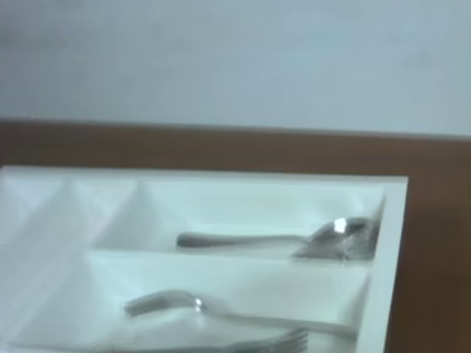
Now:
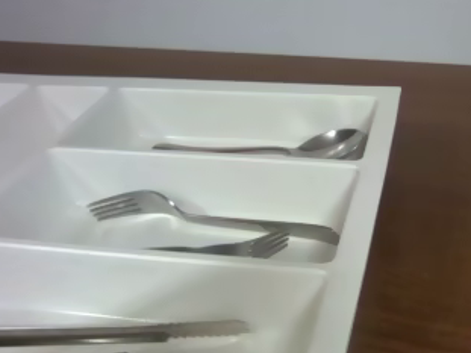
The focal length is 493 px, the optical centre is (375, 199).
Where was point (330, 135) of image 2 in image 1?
[343, 226]
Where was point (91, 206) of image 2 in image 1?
[125, 305]
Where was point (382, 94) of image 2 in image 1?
[390, 185]
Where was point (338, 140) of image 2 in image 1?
[350, 230]
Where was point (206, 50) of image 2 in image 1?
[224, 125]
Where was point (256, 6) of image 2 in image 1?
[270, 86]
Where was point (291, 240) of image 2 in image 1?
[310, 336]
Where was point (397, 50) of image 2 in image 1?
[405, 123]
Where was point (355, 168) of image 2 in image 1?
[367, 271]
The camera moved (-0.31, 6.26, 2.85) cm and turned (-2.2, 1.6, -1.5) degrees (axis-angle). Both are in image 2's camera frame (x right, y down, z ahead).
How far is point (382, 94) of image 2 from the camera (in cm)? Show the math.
Match in image 1: (390, 185)
Lens distortion: small
Corrected for the turn = (390, 185) rotated by (2.2, -1.6, 1.5) degrees = (377, 166)
Parallax in y = 166 - 94 = 72 px
Pixels from centre = 166 - 199 = -33 px
Depth = (focal length * move down - pixels from centre * move ahead) / parallax = (493 * 6.26 - (-33) * 2.85) / 72 = (3086.18 - (-94.05)) / 72 = 3180.23 / 72 = 44.2 cm
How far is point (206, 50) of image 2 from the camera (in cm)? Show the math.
Match in image 1: (224, 125)
Lens distortion: small
Corrected for the turn = (224, 125) rotated by (2.2, -1.6, 1.5) degrees = (210, 101)
Parallax in y = 101 - 50 = 51 px
Pixels from centre = 101 - 199 = -98 px
Depth = (focal length * move down - pixels from centre * move ahead) / parallax = (493 * 6.26 - (-98) * 2.85) / 51 = (3086.18 - (-279.3)) / 51 = 3365.48 / 51 = 66.0 cm
